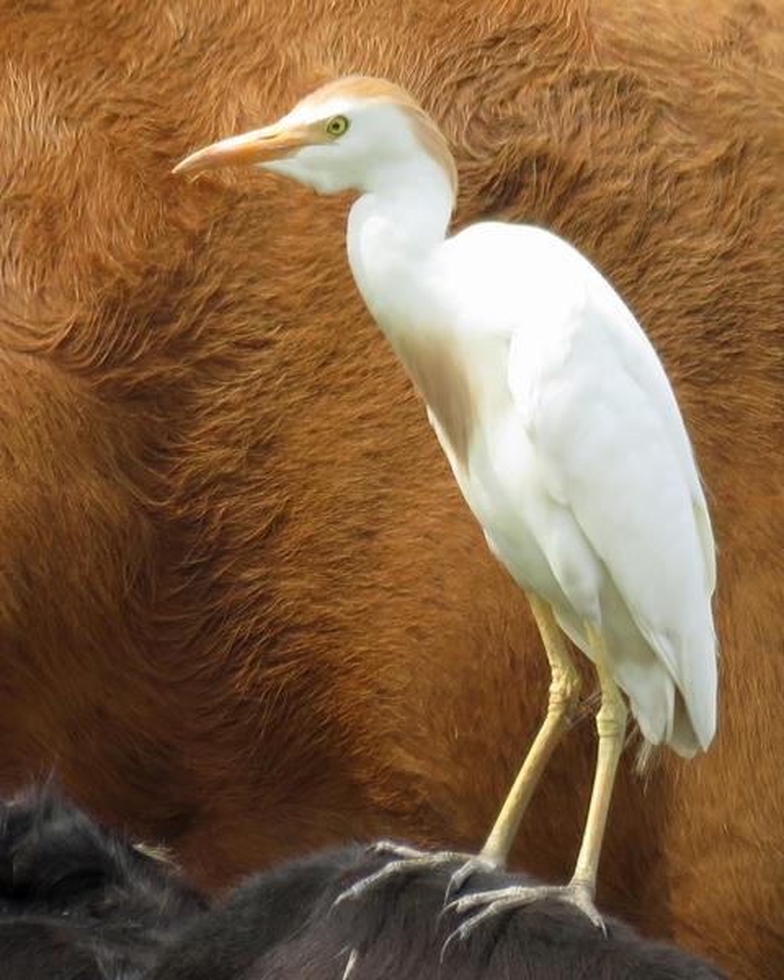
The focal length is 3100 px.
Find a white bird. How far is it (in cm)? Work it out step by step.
Location: (528, 436)
Edges: (365, 77), (600, 920)
Size in pixels = √((600 - 365)² + (920 - 77)²) = 875 px
Physical size ≈ 41.0 cm
Depth = focal length × physical size / size in pixels = 3100 × 41.0 / 875 = 145.3 cm
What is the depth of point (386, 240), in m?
1.439
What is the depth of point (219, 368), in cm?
192.1
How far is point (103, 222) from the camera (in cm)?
191.0
